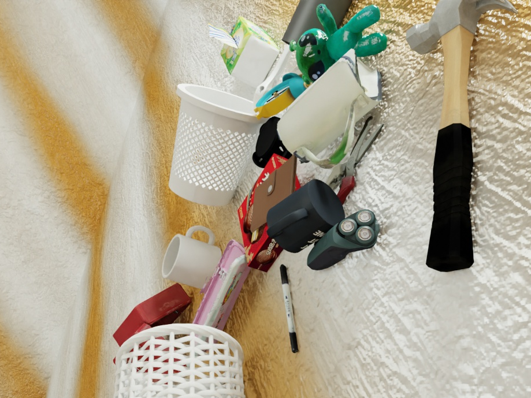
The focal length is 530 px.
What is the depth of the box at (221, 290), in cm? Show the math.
Edge pixels: (241, 245), (205, 326)
Actual size across the view ~ 15.2 cm
Apparent size = sqrt((241 - 205)**2 + (326 - 245)**2) = 89 px
Depth = focal length * actual size / apparent size = 530 * 15.2 / 89 = 90.5 cm
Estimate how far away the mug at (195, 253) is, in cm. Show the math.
Edge pixels: (203, 226), (182, 284)
Actual size across the view ~ 12.4 cm
Apparent size = sqrt((203 - 182)**2 + (284 - 226)**2) = 62 px
Depth = focal length * actual size / apparent size = 530 * 12.4 / 62 = 106.0 cm
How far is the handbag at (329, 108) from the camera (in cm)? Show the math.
Edge pixels: (375, 70), (297, 157)
Actual size across the view ~ 16.2 cm
Apparent size = sqrt((375 - 297)**2 + (157 - 70)**2) = 117 px
Depth = focal length * actual size / apparent size = 530 * 16.2 / 117 = 73.4 cm
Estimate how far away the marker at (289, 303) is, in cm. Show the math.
Edge pixels: (283, 264), (295, 353)
Actual size across the view ~ 12.8 cm
Apparent size = sqrt((295 - 283)**2 + (353 - 264)**2) = 90 px
Depth = focal length * actual size / apparent size = 530 * 12.8 / 90 = 75.4 cm
